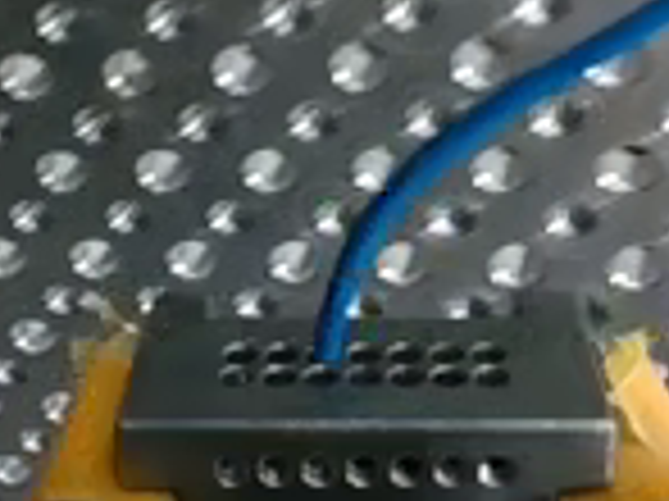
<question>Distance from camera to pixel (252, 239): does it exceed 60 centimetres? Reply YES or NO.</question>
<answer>NO.</answer>
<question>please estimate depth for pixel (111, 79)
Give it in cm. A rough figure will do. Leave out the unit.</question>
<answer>23</answer>
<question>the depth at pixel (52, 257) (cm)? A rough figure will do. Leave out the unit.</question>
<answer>26</answer>
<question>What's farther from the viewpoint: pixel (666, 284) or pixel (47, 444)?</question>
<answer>pixel (47, 444)</answer>
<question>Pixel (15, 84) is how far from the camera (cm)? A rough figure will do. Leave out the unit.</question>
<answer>24</answer>
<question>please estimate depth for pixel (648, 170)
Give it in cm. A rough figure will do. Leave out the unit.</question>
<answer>22</answer>
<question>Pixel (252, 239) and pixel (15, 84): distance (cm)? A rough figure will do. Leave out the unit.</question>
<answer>5</answer>
